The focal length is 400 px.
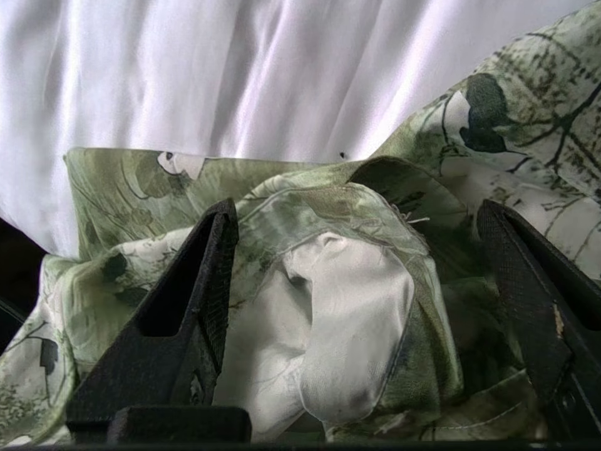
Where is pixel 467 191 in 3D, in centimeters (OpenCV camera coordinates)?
(7.0, -1.4, 16.4)

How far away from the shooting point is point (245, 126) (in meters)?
0.201

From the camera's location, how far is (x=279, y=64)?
0.589 ft

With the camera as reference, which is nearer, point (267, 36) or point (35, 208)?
point (267, 36)

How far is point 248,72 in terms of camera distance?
18.8 cm

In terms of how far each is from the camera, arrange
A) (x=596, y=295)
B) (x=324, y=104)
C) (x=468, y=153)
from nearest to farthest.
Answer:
(x=596, y=295), (x=468, y=153), (x=324, y=104)

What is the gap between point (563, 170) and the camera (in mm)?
134

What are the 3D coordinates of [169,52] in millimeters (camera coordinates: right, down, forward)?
(-65, -87, 205)

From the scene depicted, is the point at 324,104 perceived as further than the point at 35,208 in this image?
No

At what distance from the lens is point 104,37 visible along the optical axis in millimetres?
225

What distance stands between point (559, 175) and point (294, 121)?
112 mm

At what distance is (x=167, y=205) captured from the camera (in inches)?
9.47

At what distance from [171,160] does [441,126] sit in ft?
0.490

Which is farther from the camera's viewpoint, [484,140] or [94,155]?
[94,155]

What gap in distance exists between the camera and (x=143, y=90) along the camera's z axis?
0.223 metres

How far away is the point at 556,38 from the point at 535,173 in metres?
0.046

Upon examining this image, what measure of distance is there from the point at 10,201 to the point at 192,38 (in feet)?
0.870

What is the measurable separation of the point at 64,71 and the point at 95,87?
32 millimetres

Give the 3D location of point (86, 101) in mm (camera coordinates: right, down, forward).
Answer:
(-132, -76, 256)

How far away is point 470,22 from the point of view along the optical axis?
139 mm

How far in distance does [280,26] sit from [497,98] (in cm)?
9.7

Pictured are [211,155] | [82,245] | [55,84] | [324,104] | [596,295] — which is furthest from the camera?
[82,245]

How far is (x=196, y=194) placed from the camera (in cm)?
22.7
